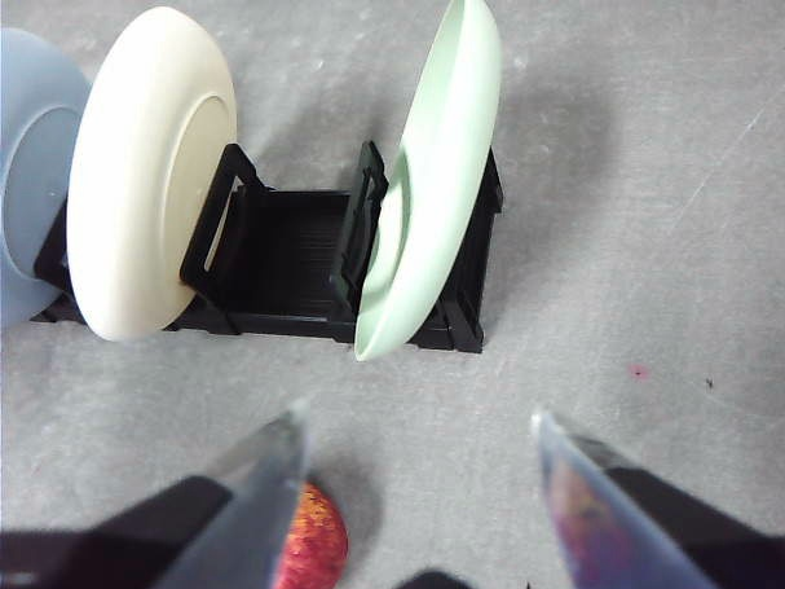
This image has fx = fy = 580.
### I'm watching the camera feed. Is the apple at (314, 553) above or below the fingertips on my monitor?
below

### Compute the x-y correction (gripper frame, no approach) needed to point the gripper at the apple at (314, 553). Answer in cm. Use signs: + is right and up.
[-5.3, -14.4]

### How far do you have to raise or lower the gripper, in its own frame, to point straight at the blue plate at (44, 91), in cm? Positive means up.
6.7

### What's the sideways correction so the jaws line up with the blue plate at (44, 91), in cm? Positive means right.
-23.1

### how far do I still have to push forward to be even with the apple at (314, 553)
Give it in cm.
11.0

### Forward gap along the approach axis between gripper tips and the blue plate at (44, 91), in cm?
26.5

